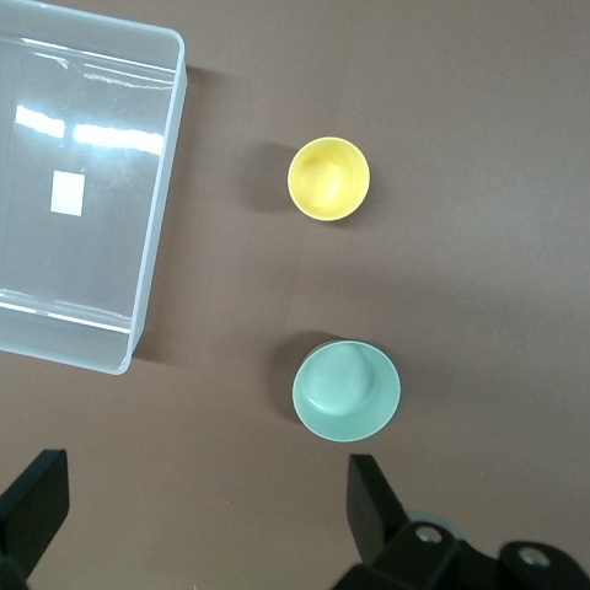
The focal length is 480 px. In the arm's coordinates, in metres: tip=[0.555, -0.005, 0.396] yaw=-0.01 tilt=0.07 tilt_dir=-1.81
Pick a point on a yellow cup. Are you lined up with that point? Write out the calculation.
Yellow cup: at (330, 180)
Spot straight below the gripper: (235, 299)
Offset right in the picture ≈ 0.107 m
Offset up in the picture ≈ 0.133 m
Picture right, in the arm's axes = (cos(yaw), sin(yaw)) = (cos(-0.01), sin(-0.01)) = (1.000, -0.010)
Picture up, in the arm's axes = (-sin(yaw), cos(yaw)) = (0.010, 1.000)
Move = offset right × picture right + offset up × picture up = 0.107 × (1.000, -0.010) + 0.133 × (0.010, 1.000) = (0.108, 0.132) m
New position = tip + move = (0.555, -0.005) + (0.108, 0.132) = (0.663, 0.127) m
Distance to move = √(0.108² + 0.132²) = 0.171 m
Lined up (within 0.02 m)? 0.171 ≥ 0.02, so no
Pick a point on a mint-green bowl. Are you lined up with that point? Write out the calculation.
Mint-green bowl: at (347, 391)
Spot straight below the gripper: (235, 299)
Offset right in the picture ≈ 0.132 m
Offset up in the picture ≈ -0.116 m
Picture right, in the arm's axes = (cos(yaw), sin(yaw)) = (cos(-0.01), sin(-0.01)) = (1.000, -0.010)
Picture up, in the arm's axes = (-sin(yaw), cos(yaw)) = (0.010, 1.000)
Move = offset right × picture right + offset up × picture up = 0.132 × (1.000, -0.010) + (-0.116) × (0.010, 1.000) = (0.131, -0.117) m
New position = tip + move = (0.555, -0.005) + (0.131, -0.117) = (0.686, -0.122) m
Distance to move = √(0.131² + (-0.117)²) = 0.176 m
Lined up (within 0.02 m)? 0.176 ≥ 0.02, so no
